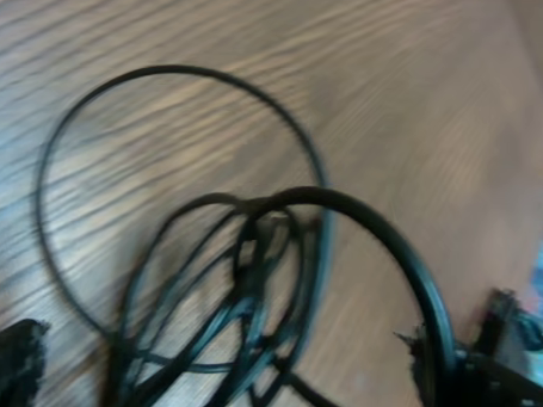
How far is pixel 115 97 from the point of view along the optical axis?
0.22 metres

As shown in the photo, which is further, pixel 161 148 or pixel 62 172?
pixel 161 148

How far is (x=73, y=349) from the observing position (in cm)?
18.4

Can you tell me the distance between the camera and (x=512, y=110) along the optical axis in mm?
602

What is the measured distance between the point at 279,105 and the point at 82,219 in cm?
16.9

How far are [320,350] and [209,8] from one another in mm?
260

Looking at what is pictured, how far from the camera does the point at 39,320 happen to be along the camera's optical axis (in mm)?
177

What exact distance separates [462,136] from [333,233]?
0.870 ft

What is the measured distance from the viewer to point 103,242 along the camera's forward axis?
20.1 centimetres

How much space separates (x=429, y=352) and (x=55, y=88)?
0.681 feet

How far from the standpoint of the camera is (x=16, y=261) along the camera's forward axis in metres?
0.17

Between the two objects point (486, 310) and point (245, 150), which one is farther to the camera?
point (486, 310)

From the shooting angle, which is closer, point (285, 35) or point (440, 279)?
point (285, 35)

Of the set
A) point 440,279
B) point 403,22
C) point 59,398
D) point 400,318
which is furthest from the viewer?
point 403,22

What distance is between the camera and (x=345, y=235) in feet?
1.07

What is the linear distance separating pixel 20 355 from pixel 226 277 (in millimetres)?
171

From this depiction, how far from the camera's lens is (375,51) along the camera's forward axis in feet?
1.29

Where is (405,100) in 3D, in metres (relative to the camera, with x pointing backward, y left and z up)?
(-0.415, -0.137, 0.106)

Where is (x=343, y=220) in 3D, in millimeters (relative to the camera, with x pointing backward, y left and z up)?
(-328, -58, -14)

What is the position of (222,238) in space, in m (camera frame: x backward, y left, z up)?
(-0.251, 0.032, -0.023)

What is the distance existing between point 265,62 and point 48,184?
0.600 ft

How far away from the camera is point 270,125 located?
0.29 m

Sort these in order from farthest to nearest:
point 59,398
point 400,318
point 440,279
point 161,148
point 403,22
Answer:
point 403,22 > point 440,279 > point 400,318 > point 161,148 > point 59,398
